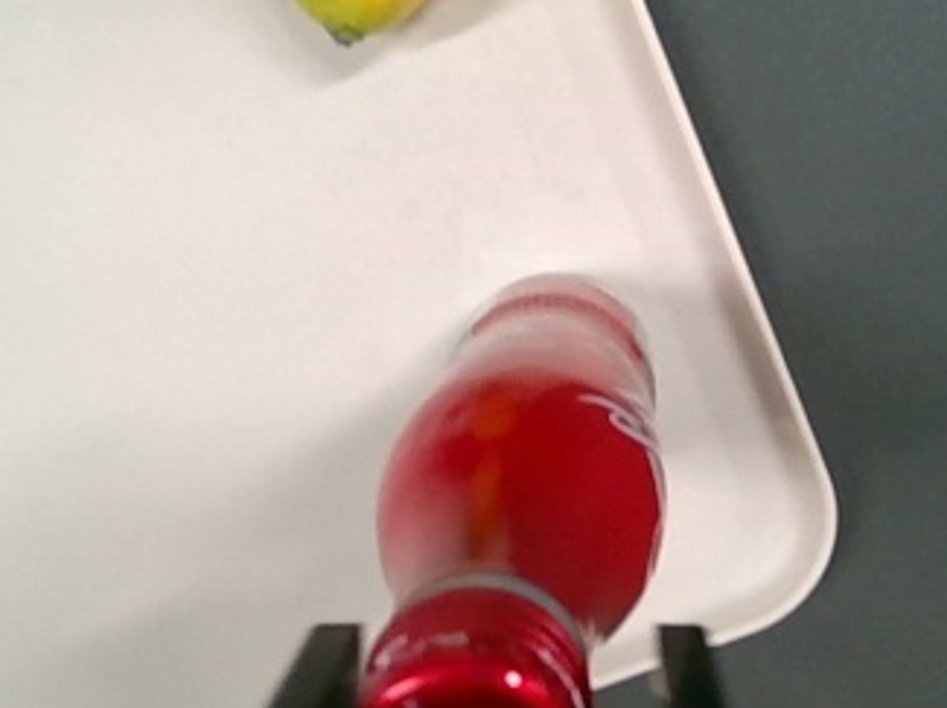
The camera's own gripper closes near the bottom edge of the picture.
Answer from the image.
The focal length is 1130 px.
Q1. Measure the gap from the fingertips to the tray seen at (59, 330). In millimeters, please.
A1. 205 mm

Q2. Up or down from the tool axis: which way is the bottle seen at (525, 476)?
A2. up

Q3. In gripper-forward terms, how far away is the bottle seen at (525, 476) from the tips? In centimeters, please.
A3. 2.3 cm

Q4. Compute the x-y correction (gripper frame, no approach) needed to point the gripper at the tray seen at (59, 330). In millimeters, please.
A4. 130 mm to the left, then 25 mm up

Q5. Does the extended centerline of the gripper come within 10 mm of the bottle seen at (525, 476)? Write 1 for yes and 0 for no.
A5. 0

